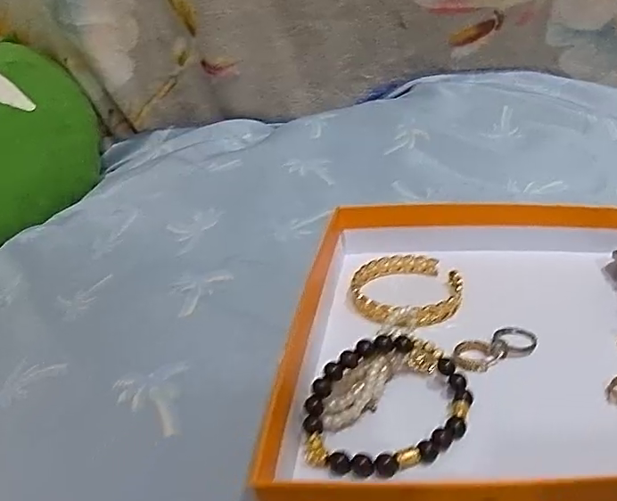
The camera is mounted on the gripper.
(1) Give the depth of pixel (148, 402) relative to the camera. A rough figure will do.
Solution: Estimated at 24 cm.
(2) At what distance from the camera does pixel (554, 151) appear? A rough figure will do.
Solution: The camera is 41 cm from pixel (554, 151).
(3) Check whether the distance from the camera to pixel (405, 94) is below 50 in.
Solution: yep
